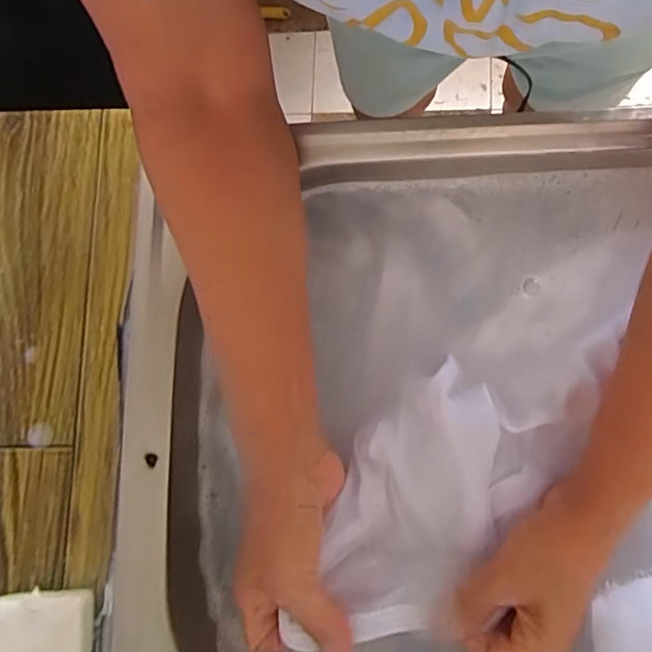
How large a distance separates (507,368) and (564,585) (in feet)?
0.40

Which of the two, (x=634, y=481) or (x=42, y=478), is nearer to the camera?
(x=634, y=481)

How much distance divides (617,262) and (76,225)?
0.36 metres

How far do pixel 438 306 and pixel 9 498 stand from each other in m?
0.29

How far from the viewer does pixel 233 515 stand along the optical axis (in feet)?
1.35

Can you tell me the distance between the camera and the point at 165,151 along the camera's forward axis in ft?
1.02

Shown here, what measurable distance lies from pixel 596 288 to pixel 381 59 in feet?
1.20

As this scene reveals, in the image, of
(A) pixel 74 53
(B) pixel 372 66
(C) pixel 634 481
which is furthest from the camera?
(A) pixel 74 53

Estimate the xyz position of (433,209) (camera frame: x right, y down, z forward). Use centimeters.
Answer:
(7.5, -8.1, 37.0)

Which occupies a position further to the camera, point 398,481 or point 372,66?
point 372,66

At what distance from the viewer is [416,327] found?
0.38m

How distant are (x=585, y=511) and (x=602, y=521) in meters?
0.01

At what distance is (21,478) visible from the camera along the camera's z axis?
392mm

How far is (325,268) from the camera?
1.264ft

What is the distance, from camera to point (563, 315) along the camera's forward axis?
34.8 cm

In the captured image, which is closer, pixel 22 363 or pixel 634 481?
pixel 634 481

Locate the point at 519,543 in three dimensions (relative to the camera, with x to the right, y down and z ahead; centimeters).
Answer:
(11.6, 12.5, 33.6)

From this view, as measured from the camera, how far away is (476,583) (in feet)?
1.14

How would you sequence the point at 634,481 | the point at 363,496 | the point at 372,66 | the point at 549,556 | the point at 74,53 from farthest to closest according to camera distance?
the point at 74,53
the point at 372,66
the point at 363,496
the point at 549,556
the point at 634,481

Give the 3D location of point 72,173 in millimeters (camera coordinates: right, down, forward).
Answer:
(-166, -105, 392)

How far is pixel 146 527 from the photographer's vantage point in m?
0.37

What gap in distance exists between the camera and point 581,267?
1.128 feet

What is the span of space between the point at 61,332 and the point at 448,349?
0.815 ft
